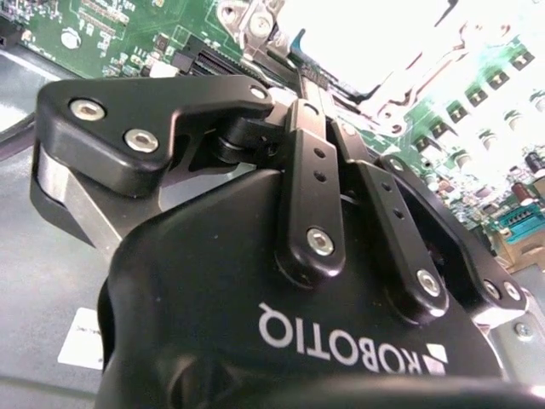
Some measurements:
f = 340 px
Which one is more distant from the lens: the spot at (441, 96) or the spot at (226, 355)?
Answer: The spot at (441, 96)
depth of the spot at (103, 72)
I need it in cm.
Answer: 14 centimeters
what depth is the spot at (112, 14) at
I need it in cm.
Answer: 13 centimeters
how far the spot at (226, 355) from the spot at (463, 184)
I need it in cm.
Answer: 17 centimeters
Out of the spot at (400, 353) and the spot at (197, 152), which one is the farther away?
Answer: The spot at (197, 152)
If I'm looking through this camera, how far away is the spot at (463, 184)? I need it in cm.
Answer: 18 centimeters
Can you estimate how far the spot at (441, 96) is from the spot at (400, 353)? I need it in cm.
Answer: 12 centimeters
